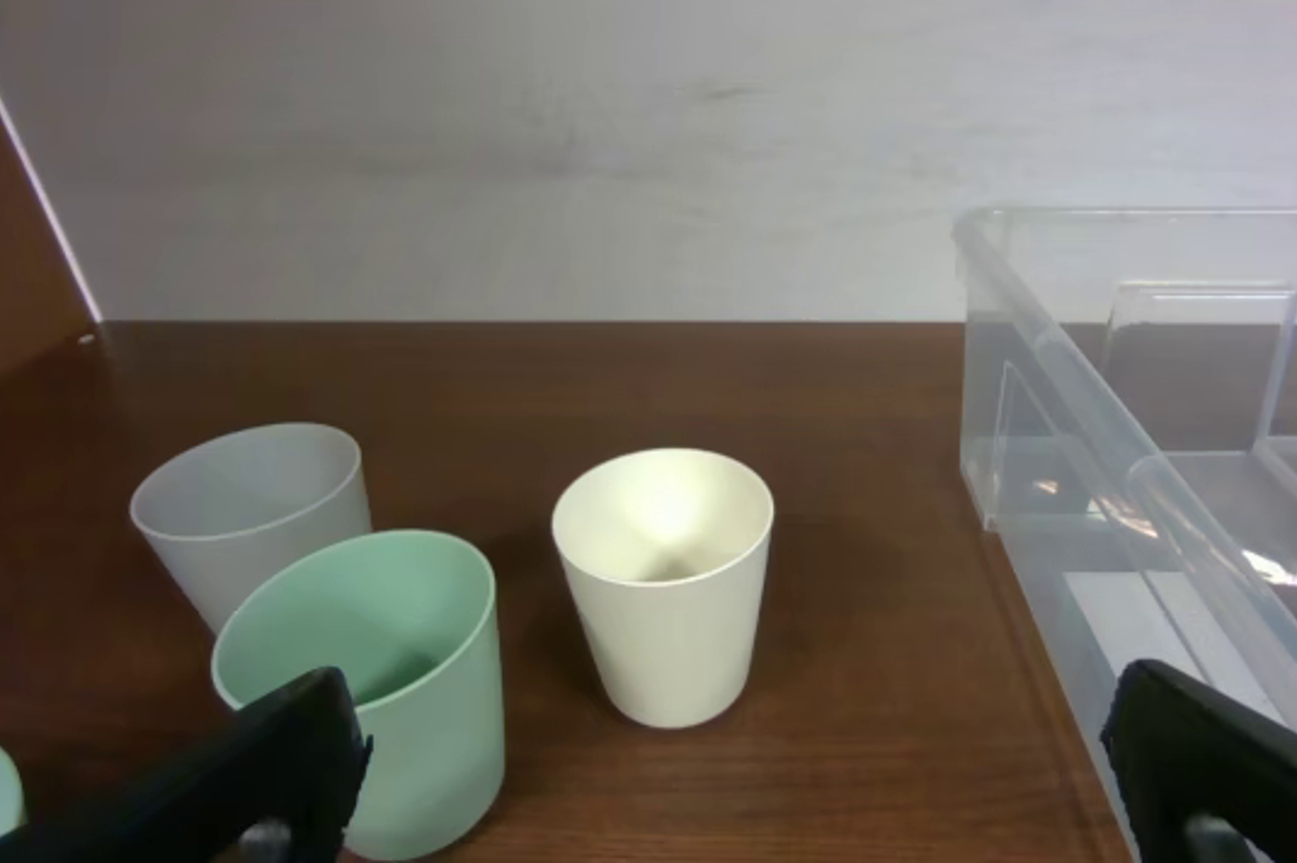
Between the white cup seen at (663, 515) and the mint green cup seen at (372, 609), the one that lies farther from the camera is the white cup.
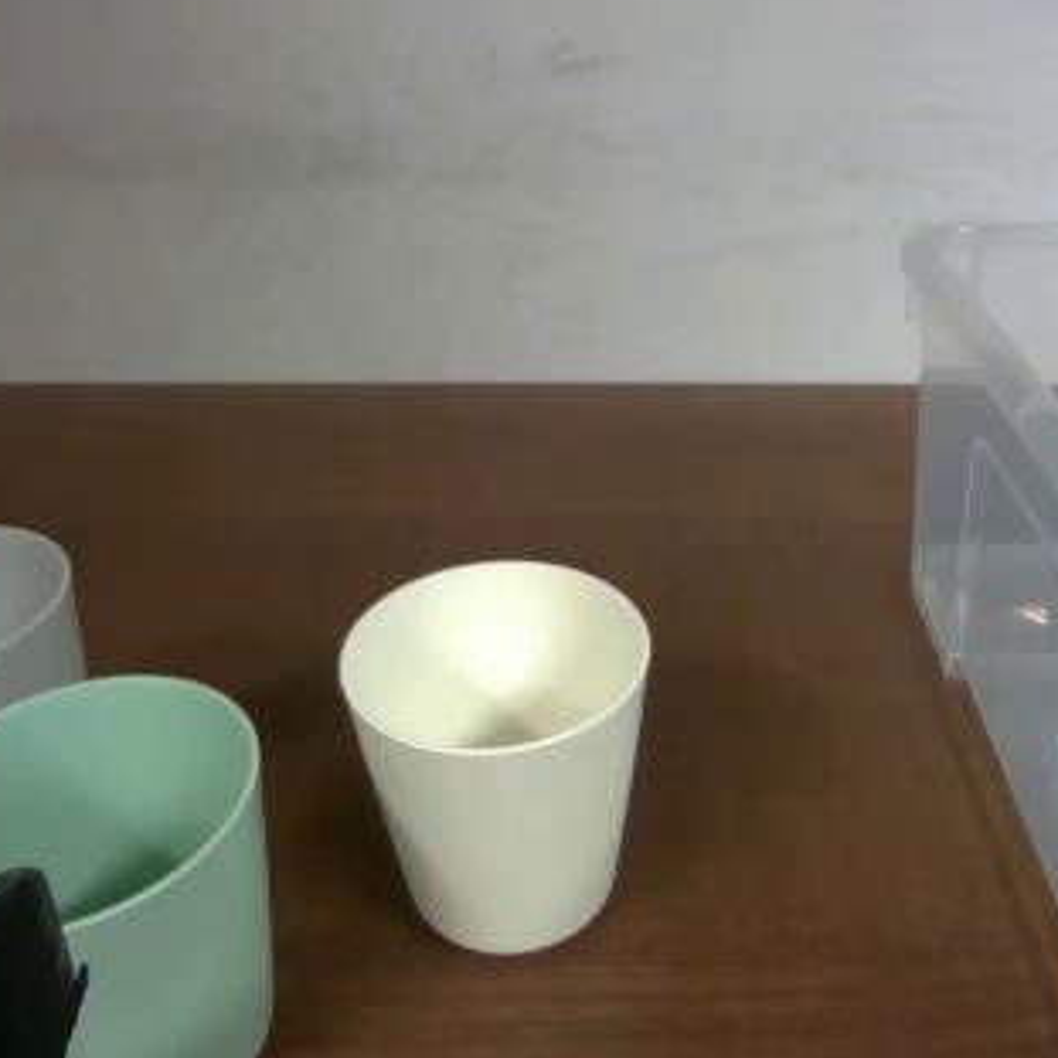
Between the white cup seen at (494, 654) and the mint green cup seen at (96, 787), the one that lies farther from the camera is the white cup.
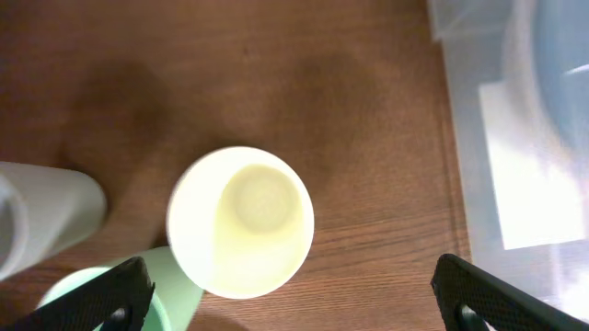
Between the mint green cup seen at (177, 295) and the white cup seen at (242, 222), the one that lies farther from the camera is the white cup.
